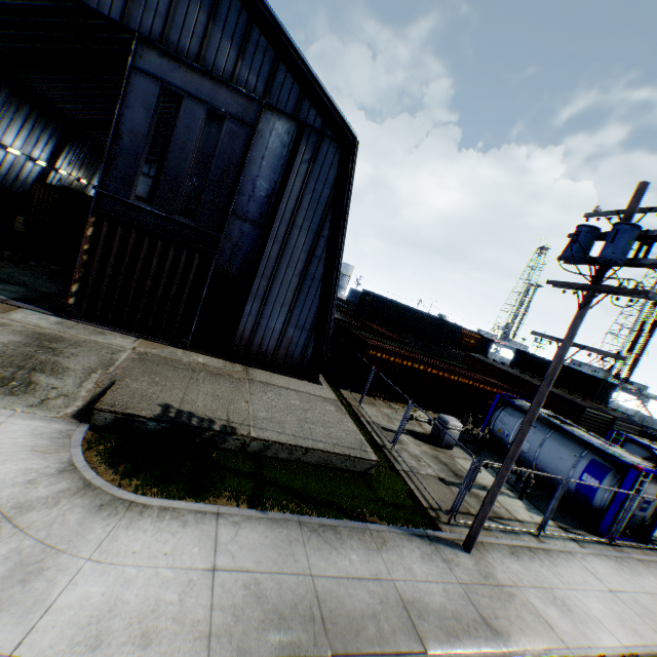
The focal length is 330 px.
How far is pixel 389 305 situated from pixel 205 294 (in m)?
23.8

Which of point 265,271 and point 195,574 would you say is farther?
point 265,271

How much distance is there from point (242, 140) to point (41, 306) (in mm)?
10340

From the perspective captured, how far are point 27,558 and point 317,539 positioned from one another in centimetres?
502

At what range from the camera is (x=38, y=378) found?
876cm

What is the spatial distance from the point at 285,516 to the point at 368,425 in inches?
303

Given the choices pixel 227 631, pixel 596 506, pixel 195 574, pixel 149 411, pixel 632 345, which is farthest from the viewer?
pixel 632 345

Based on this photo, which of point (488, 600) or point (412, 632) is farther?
point (488, 600)

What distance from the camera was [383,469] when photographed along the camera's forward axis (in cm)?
1177

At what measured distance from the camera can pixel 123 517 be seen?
607 centimetres

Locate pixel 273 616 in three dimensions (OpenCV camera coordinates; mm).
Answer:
(-895, 4691, 5352)

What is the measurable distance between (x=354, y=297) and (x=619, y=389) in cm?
5337

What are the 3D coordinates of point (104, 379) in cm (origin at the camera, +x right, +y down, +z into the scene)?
(-660, 150, 967)

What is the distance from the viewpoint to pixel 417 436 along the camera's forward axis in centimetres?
1566

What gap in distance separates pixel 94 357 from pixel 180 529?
22.8ft

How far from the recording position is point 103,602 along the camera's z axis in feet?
15.4

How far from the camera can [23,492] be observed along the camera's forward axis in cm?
585

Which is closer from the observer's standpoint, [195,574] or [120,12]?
[195,574]

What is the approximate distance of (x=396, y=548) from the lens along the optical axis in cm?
789

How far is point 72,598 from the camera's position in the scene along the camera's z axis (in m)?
4.60

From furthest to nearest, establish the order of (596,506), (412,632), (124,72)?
(124,72)
(596,506)
(412,632)

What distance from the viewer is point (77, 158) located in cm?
3984

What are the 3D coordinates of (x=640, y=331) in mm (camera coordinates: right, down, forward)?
(58270, 480, 61438)
